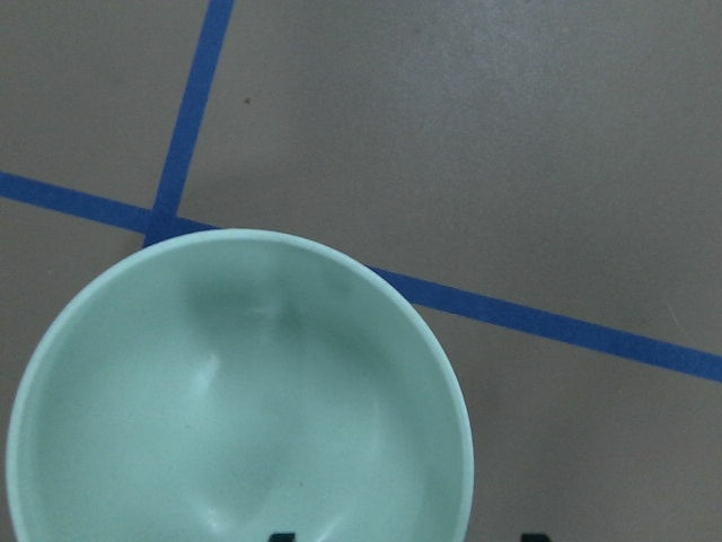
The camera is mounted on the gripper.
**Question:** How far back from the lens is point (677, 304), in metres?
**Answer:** 0.202 m.

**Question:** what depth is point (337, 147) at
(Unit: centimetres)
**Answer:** 20.6 cm.

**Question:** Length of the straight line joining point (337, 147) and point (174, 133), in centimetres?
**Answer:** 6.6 cm.

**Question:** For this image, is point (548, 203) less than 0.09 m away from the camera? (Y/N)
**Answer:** N.

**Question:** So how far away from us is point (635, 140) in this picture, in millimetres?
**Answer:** 203 mm.

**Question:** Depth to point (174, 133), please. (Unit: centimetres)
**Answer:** 20.8 cm.

